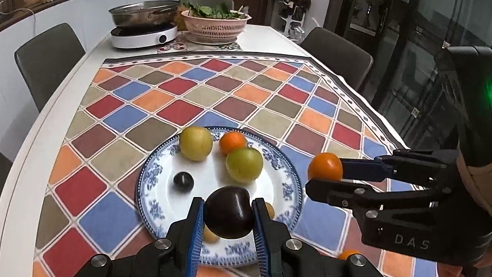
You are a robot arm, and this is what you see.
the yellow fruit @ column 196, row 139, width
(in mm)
45
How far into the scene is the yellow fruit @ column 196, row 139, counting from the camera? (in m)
0.282
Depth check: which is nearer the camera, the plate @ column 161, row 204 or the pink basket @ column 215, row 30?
plate
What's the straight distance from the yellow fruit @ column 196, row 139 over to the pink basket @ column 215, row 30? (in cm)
50.1
